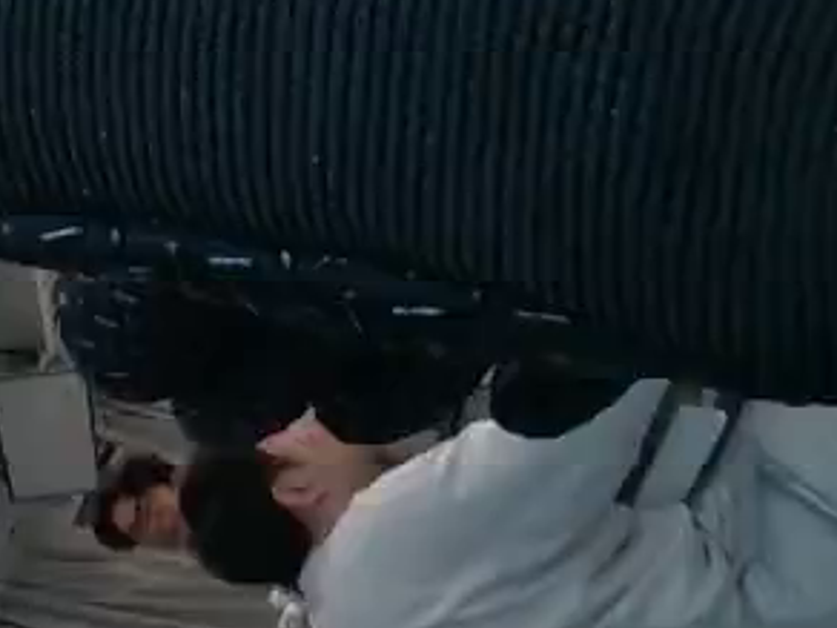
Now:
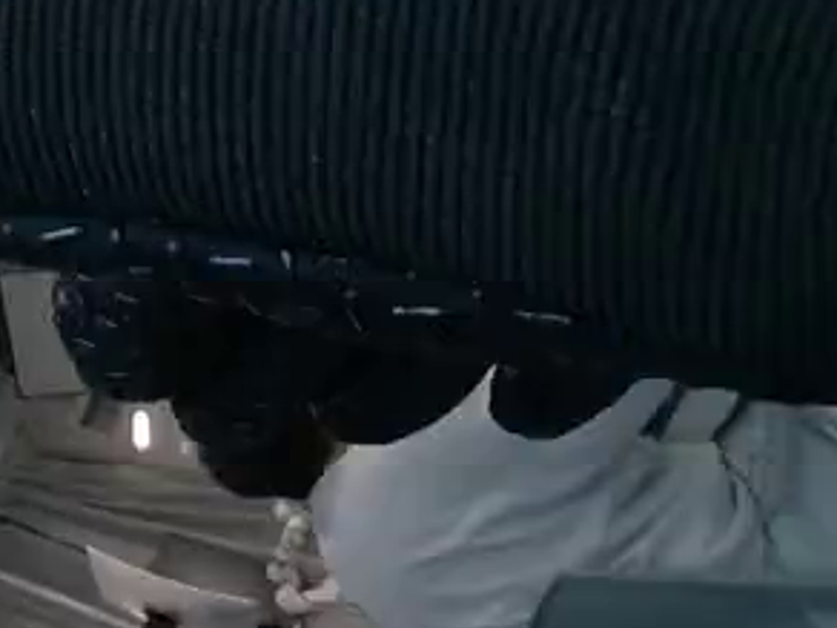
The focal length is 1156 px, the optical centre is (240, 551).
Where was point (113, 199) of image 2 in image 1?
on the gripper
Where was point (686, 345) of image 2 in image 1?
on the gripper
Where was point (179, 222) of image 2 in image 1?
on the gripper
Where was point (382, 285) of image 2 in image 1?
on the gripper
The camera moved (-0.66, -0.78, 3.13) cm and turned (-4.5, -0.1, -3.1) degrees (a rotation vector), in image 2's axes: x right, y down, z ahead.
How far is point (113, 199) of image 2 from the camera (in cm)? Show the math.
Match in image 1: it moves with the camera, so can't triangulate
Estimated depth ≈ 7.7 cm
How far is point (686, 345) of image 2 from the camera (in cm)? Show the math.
Match in image 1: it moves with the camera, so can't triangulate
Estimated depth ≈ 7.1 cm
